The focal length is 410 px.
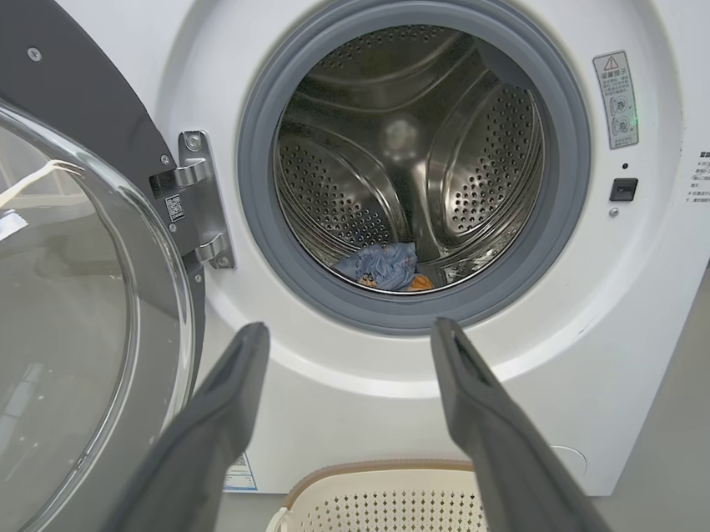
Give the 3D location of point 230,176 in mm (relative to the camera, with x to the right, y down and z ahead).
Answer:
(-113, -82, 373)

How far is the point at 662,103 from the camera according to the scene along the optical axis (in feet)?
1.041

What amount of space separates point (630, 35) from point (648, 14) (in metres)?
0.017

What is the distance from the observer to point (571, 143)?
0.340 metres

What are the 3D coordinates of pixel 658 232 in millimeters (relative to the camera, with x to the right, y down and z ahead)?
(271, -30, 356)

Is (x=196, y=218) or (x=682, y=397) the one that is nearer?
(x=196, y=218)

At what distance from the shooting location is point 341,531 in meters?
0.500

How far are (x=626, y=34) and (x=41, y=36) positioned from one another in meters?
0.393

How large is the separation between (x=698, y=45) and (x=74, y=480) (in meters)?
0.531

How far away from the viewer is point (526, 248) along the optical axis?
402 mm

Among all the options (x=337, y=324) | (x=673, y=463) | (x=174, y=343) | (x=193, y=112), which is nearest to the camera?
(x=174, y=343)

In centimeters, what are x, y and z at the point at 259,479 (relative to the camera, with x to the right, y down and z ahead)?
(-12.6, 28.4, 54.5)

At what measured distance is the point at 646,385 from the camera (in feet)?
1.423

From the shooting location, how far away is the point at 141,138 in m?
0.293

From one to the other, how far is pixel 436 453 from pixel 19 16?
541 mm

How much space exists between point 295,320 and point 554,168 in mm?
295

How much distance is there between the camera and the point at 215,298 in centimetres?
42.4

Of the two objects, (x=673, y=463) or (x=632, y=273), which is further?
(x=673, y=463)

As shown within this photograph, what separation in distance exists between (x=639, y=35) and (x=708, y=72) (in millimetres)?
60

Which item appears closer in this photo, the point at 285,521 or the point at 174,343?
the point at 174,343

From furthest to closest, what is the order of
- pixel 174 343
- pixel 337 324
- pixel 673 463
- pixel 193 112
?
1. pixel 673 463
2. pixel 337 324
3. pixel 193 112
4. pixel 174 343

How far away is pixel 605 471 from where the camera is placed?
0.502 meters

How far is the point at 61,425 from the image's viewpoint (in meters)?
0.271
